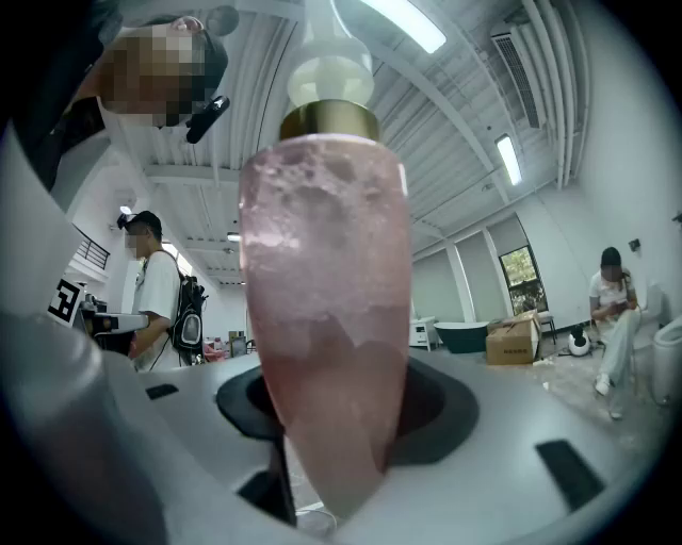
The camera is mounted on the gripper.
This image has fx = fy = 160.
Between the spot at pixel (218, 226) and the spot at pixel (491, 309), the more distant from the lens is the spot at pixel (491, 309).
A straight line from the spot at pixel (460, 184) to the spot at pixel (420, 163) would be 3ft long.
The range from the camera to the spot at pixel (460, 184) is 7ft.
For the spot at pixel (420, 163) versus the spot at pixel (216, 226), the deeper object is the spot at pixel (216, 226).
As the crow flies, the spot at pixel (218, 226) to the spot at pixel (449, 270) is 17ft.
